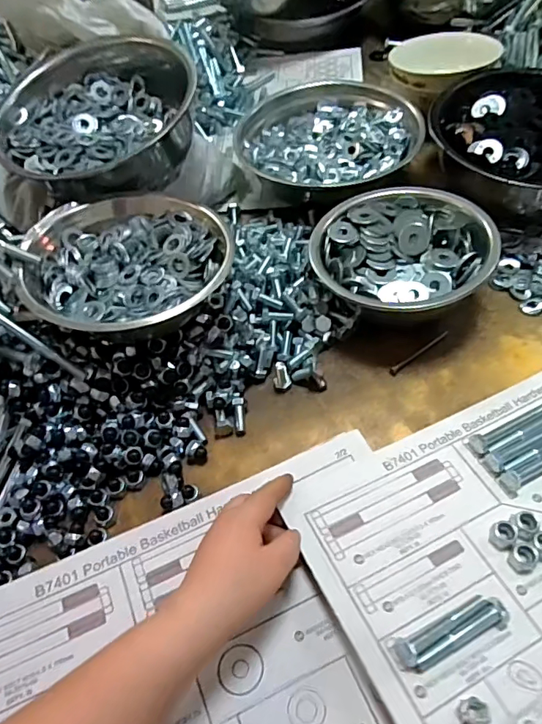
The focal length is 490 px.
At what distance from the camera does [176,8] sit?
0.982m

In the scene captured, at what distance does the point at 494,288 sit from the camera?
526mm

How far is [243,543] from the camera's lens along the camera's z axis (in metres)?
0.305

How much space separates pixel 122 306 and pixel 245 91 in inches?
20.42

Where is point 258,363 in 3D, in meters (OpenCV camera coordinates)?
(-0.012, 0.002, 0.477)

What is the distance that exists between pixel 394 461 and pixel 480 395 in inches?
4.47

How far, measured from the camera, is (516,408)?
42.9 centimetres

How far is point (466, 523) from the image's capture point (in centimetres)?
36.5

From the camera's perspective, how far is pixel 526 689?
0.958ft

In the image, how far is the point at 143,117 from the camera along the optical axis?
23.00 inches

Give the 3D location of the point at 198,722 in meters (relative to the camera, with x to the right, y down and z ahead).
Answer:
(-0.047, 0.234, 0.305)

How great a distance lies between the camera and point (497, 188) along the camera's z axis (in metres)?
0.570

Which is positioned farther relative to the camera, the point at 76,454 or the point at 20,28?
the point at 20,28

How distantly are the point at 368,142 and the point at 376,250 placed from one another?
20.8cm

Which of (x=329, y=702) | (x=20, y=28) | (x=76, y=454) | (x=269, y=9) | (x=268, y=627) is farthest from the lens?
(x=269, y=9)

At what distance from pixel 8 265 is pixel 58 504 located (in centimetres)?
21.1

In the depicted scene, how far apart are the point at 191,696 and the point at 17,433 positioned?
0.865 ft

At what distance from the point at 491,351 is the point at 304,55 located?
2.138 ft

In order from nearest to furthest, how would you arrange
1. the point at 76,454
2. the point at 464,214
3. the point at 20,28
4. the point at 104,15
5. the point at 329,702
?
1. the point at 329,702
2. the point at 76,454
3. the point at 464,214
4. the point at 104,15
5. the point at 20,28

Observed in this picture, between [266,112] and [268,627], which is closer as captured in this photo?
[268,627]

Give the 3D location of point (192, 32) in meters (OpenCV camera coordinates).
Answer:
(-0.120, -0.504, 0.807)

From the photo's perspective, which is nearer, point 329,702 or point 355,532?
point 329,702

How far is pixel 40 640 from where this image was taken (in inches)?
13.43
